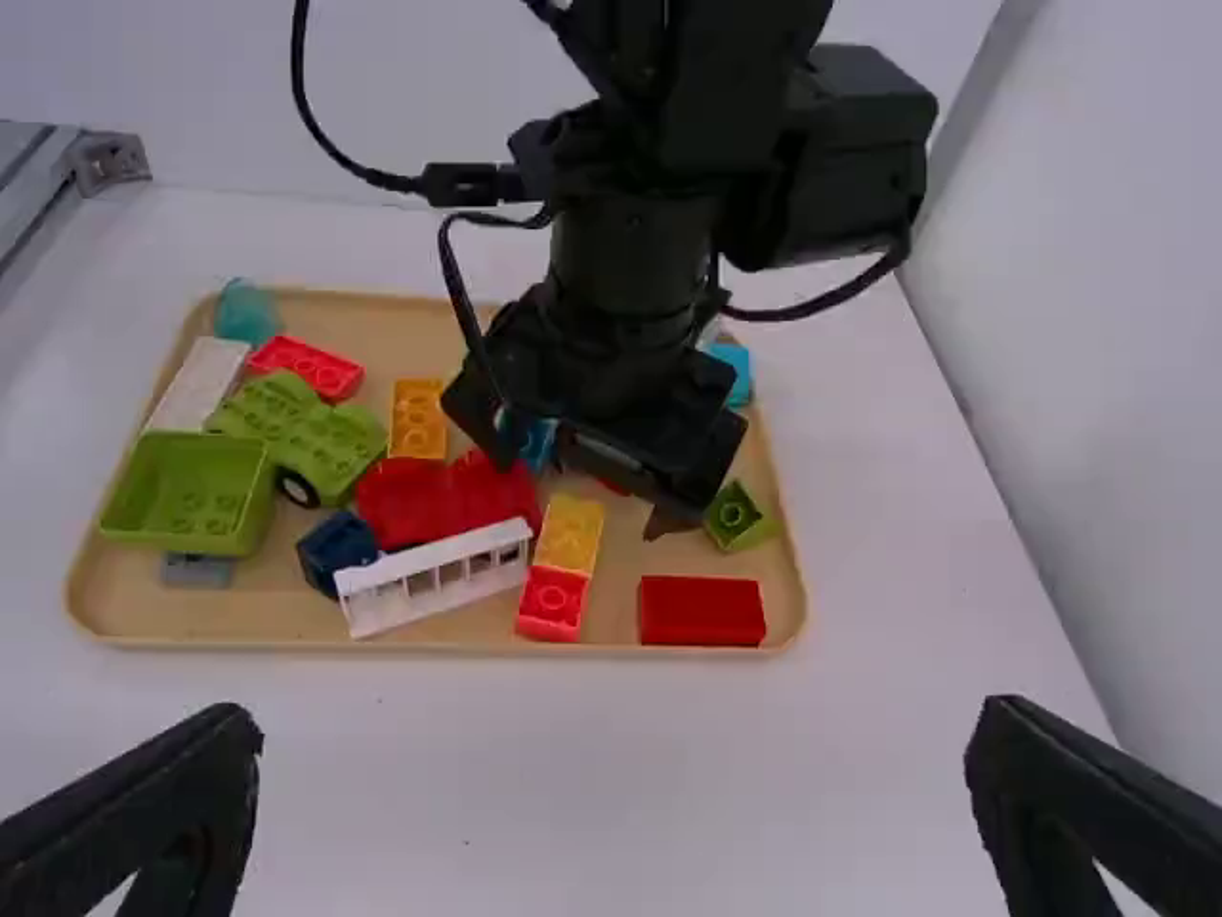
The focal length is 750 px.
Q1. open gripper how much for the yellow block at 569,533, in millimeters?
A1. 31 millimeters

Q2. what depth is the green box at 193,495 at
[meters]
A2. 0.390 meters

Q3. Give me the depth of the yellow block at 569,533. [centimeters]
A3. 40.8 centimeters

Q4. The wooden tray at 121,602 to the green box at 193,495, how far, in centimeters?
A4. 6.2 centimeters

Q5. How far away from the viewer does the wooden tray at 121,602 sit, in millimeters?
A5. 368 millimeters

